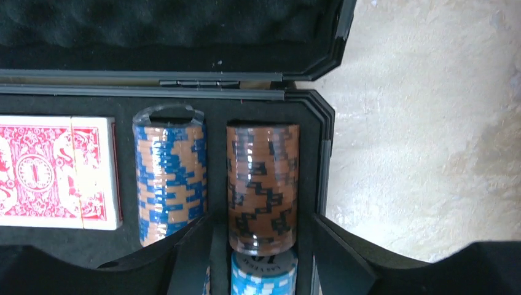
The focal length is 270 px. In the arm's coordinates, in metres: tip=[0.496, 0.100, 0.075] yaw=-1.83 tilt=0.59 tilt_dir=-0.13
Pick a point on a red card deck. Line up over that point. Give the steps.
Red card deck: at (58, 180)
Going straight down, the gripper lands at: (261, 216)
Gap right in the picture ≈ -0.115 m
Gap up in the picture ≈ 0.018 m
Picture right, in the arm's axes = (cos(yaw), sin(yaw)) = (cos(-1.83), sin(-1.83)) = (-0.256, -0.967)
Picture up, in the arm's axes = (-sin(yaw), cos(yaw)) = (0.967, -0.256)
Move = gap right × picture right + gap up × picture up = -0.115 × (-0.256, -0.967) + 0.018 × (0.967, -0.256) = (0.047, 0.107) m
New position = tip + move = (0.496, 0.100) + (0.047, 0.107) = (0.543, 0.207) m
Length of the move = √(0.047² + 0.107²) = 0.117 m
Lined up before moving (within 0.02 m)? 0.117 ≥ 0.02, so no
